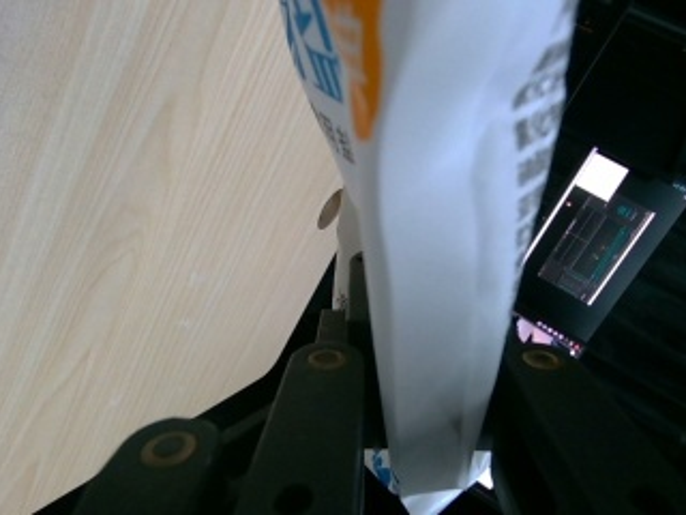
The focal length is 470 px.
The camera sees the lit screen at (603, 241) at a depth of 178 cm.
Relative to the camera, the spot at pixel (659, 335) sits at a depth of 259 cm.
The image puts the pouch at (440, 215) at a depth of 6 cm.
The nearer to the camera, of the spot at pixel (71, 149) and the spot at pixel (654, 119), is the spot at pixel (71, 149).
The spot at pixel (654, 402) sits 273 cm from the camera.
The spot at pixel (682, 271) and the spot at pixel (206, 400) differ in depth, and the closer of them is the spot at pixel (206, 400).
